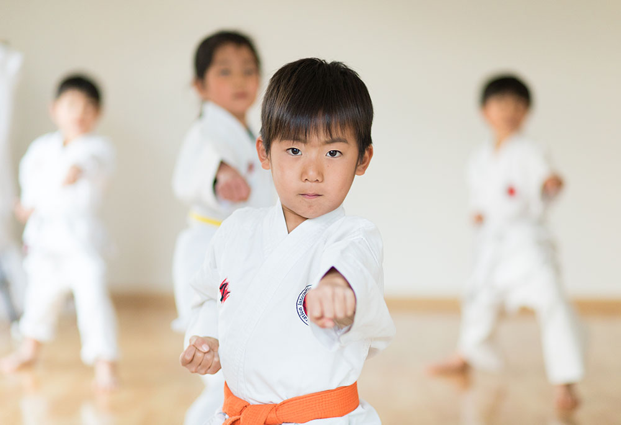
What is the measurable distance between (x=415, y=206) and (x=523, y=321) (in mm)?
1092

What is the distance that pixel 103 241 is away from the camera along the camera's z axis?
3.62m

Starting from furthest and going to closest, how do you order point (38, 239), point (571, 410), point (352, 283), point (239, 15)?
point (239, 15) → point (38, 239) → point (571, 410) → point (352, 283)

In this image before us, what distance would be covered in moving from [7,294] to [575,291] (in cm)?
380

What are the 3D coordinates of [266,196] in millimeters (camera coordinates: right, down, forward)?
(-131, -46, 2119)

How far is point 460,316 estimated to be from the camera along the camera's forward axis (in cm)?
496

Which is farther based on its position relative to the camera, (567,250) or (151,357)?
(567,250)

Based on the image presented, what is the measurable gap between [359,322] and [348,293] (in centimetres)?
9

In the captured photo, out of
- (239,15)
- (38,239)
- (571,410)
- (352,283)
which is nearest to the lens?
(352,283)

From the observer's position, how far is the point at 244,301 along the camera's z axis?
1.21 m

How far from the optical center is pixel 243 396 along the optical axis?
4.02 feet

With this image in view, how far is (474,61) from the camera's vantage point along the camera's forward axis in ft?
16.9

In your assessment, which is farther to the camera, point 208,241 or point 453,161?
point 453,161

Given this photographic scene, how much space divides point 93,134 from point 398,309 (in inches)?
97.0

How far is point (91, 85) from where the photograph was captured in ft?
12.2

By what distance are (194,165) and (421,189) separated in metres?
3.29

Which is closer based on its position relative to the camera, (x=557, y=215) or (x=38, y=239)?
(x=38, y=239)

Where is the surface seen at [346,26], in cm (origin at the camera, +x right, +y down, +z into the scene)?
(26, -132, 512)

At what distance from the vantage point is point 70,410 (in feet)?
9.34

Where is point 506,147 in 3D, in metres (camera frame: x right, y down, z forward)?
(0.99, -0.33, 3.63)

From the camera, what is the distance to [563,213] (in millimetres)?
5141

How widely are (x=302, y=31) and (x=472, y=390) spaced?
2.88m

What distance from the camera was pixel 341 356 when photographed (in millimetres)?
1182
